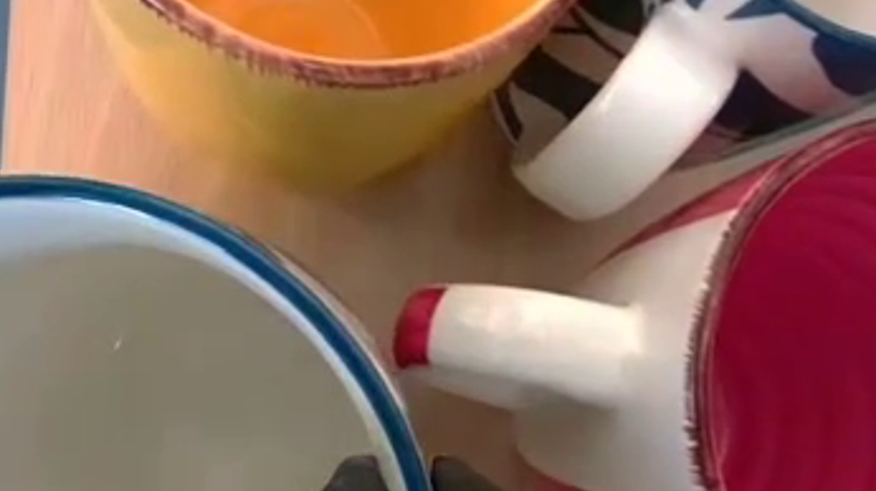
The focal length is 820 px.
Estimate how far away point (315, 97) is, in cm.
12.2
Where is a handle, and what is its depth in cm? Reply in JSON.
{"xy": [624, 140], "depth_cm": 13.6}
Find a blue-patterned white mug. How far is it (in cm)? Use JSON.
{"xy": [783, 1], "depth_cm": 12.1}
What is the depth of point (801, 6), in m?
0.12
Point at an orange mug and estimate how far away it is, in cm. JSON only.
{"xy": [320, 11], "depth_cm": 20.6}
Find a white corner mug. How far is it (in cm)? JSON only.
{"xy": [46, 393], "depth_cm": 13.5}
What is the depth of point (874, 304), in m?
0.16
